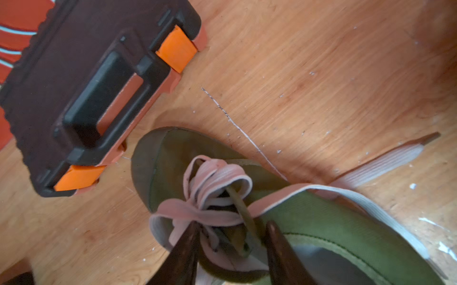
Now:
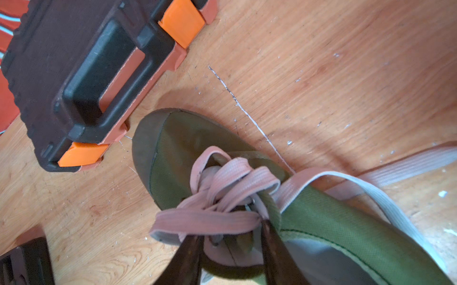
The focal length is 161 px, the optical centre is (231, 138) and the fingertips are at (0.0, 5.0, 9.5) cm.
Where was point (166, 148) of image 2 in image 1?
[165, 164]
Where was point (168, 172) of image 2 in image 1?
[167, 188]
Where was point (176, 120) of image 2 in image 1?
[174, 137]
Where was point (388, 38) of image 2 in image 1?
[351, 58]
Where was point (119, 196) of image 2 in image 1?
[116, 218]
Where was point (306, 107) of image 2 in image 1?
[291, 119]
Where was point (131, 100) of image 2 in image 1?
[130, 122]
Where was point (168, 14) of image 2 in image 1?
[165, 44]
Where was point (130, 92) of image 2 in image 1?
[128, 114]
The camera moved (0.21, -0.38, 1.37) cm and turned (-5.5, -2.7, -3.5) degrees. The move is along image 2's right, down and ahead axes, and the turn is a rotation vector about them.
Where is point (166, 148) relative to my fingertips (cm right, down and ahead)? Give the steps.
Match in image 1: (165, 164)
Lens distortion: small
Without the rotation = (165, 164) rotated by (5.5, 2.7, 3.5) degrees = (173, 144)
Shift in x = 173 - 166 = 7 px, too small to triangulate
Depth by eye ≈ 14.3 cm
Right of the camera = (x - centre x) · depth / focal length = (166 - 231) · 14.3 / 161 = -5.8 cm
Down from the camera = (y - centre y) · depth / focal length = (148 - 138) · 14.3 / 161 = 0.9 cm
Offset = (right, down, depth) - fingertips = (-5.8, 0.9, 14.3) - (0.0, 5.0, 9.5) = (-5.8, -4.1, 4.8) cm
Between the fingers? no
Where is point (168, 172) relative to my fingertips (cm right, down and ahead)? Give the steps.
Match in image 1: (167, 188)
Lens distortion: small
Without the rotation = (167, 188) rotated by (5.5, 2.7, 3.5) degrees = (175, 167)
Shift in x = 175 - 168 = 7 px, too small to triangulate
Depth by eye ≈ 14.0 cm
Right of the camera = (x - centre x) · depth / focal length = (168 - 231) · 14.0 / 161 = -5.5 cm
Down from the camera = (y - centre y) · depth / focal length = (172 - 138) · 14.0 / 161 = 3.0 cm
Offset = (right, down, depth) - fingertips = (-5.5, 3.0, 14.0) - (0.0, 5.0, 9.5) = (-5.5, -2.0, 4.5) cm
Between the fingers? no
